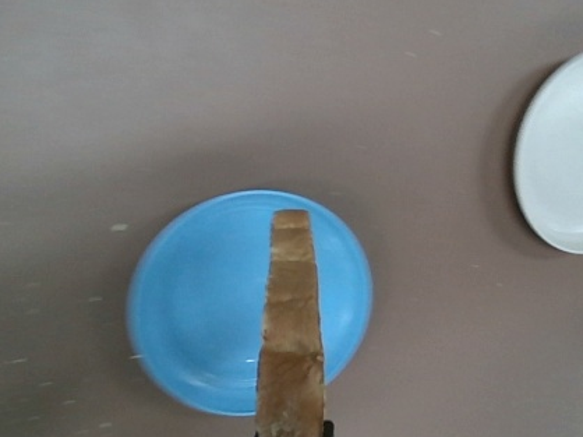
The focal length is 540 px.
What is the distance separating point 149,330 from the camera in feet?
1.432

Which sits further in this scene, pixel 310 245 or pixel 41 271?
pixel 41 271

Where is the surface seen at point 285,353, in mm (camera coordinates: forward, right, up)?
(130, -1, -33)

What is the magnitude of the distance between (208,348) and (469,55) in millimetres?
344

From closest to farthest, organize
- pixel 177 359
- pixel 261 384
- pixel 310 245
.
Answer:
pixel 261 384 → pixel 310 245 → pixel 177 359

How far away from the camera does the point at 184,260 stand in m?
0.440

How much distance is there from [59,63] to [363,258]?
27.8 cm

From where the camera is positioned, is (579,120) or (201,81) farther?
(579,120)

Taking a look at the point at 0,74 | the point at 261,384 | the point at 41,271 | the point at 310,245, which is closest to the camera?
the point at 261,384

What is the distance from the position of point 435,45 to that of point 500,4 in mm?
72

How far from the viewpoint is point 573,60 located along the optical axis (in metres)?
0.483

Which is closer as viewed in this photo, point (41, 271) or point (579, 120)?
point (41, 271)

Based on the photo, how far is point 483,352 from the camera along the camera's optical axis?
55.1cm

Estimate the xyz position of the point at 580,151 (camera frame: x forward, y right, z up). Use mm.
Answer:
(520, 287, 67)

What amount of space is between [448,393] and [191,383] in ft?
0.886

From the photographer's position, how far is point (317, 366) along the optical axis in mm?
129

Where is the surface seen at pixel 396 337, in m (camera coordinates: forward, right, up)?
(0.521, 0.103, -0.117)

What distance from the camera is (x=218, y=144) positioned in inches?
17.29

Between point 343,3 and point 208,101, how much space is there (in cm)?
13.5

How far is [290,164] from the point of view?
458 mm

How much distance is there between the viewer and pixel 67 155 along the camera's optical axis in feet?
1.356

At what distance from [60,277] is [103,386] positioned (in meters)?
0.101

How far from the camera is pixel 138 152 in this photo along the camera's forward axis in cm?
42.5
